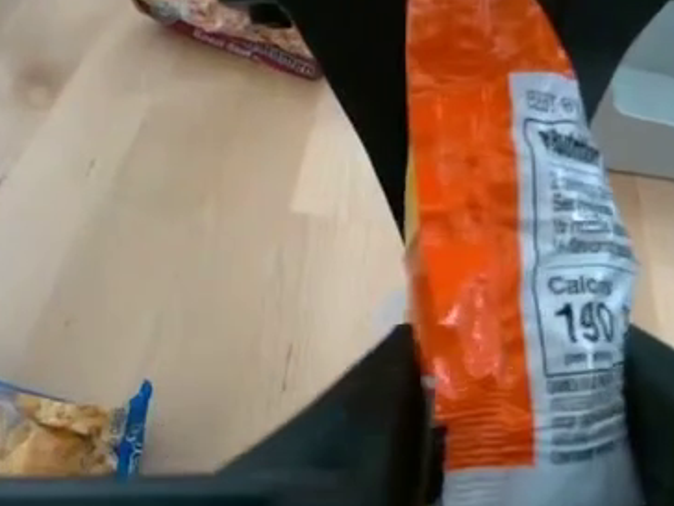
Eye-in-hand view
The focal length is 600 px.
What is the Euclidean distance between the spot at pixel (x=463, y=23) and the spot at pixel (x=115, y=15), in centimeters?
Roughly 38.6 cm
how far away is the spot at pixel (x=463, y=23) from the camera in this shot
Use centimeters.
Roughly 8.7 cm
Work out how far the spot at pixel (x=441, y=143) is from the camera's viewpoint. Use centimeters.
Roughly 8.4 cm
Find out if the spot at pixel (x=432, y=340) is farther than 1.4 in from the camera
Yep
